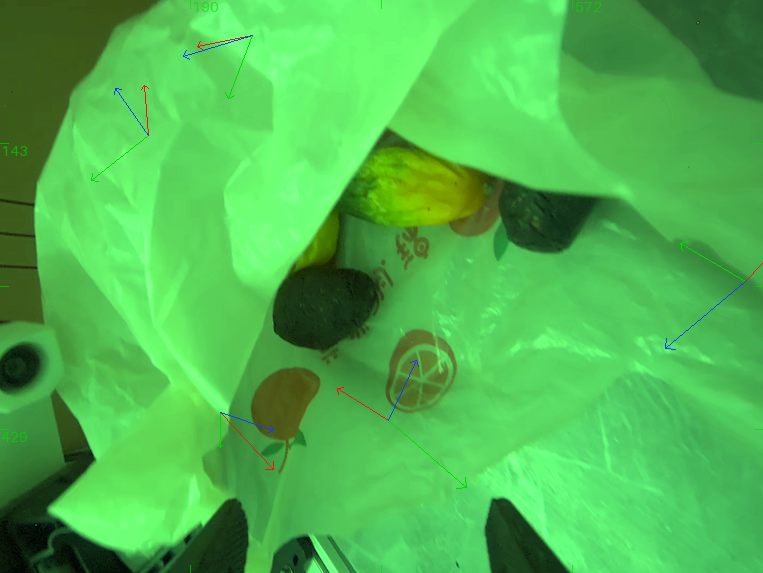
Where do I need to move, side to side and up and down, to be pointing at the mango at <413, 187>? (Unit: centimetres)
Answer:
Right 2.5 centimetres and up 5.1 centimetres.
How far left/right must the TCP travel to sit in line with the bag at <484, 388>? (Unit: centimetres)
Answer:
Right 7.0 centimetres.
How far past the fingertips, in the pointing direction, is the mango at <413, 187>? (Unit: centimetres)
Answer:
14.8 centimetres.
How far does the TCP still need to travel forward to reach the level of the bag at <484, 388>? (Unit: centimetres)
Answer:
11.6 centimetres.
